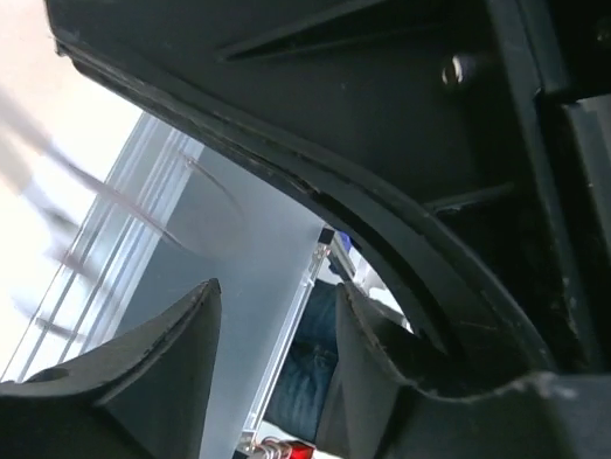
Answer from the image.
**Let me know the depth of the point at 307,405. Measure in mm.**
Measured from the camera, the point at 307,405 is 1028 mm away.

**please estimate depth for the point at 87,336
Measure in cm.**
The camera is separated from the point at 87,336 by 37.1 cm.

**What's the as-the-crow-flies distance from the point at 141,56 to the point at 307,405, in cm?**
As the crow flies, the point at 141,56 to the point at 307,405 is 103.5 cm.

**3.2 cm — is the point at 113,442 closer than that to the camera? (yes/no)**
No

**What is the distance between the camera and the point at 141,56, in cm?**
From where the picture was taken, the point at 141,56 is about 8.9 cm away.

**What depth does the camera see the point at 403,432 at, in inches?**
From the lens, the point at 403,432 is about 2.4 in away.

